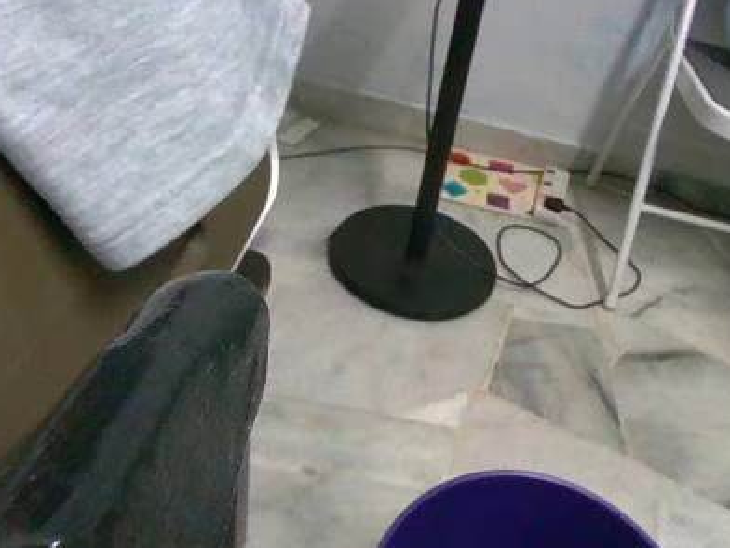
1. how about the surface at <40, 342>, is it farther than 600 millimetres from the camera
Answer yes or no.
No.
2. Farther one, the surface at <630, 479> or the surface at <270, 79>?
The surface at <630, 479> is farther.
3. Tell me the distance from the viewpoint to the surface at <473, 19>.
It's roughly 1011 millimetres from the lens.
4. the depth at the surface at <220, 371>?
The depth is 82 millimetres.
